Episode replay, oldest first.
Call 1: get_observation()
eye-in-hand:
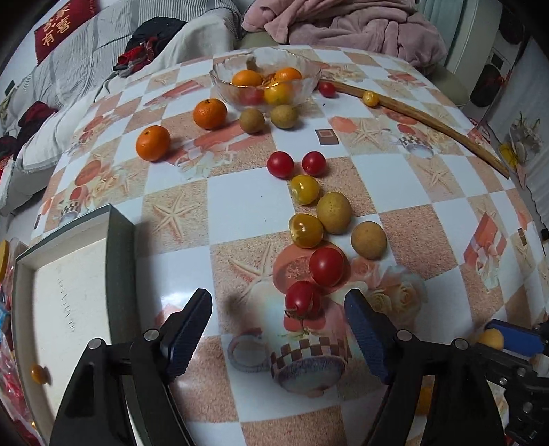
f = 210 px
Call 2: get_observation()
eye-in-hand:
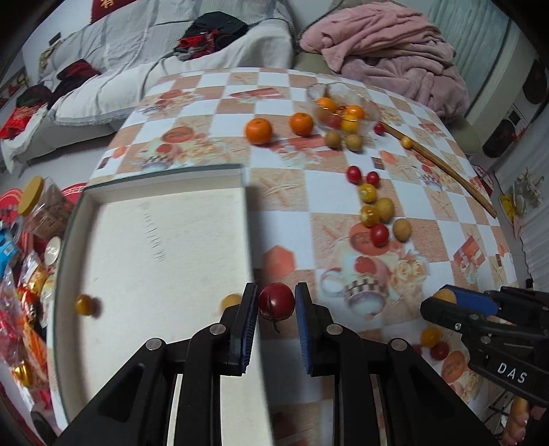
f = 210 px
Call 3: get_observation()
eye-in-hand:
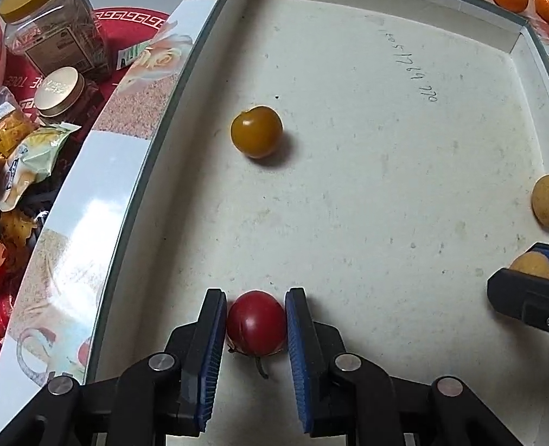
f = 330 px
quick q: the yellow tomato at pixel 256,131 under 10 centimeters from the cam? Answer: No.
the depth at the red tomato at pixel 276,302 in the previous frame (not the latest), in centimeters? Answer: 11.1
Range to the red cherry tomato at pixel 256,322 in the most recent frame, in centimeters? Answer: 11.2
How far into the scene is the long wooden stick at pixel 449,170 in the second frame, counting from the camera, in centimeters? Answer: 29.6
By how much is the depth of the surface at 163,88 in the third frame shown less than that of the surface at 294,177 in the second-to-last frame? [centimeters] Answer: 7.4
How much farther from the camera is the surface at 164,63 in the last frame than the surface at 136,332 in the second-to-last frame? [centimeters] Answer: 3.5
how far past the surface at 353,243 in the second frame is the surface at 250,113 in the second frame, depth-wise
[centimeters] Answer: 9.4
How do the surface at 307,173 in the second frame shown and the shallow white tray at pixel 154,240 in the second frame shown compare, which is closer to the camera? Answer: shallow white tray at pixel 154,240 in the second frame shown
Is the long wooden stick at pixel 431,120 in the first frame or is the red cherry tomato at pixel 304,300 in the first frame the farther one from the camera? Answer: long wooden stick
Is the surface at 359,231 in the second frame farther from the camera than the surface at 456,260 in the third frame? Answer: Yes.
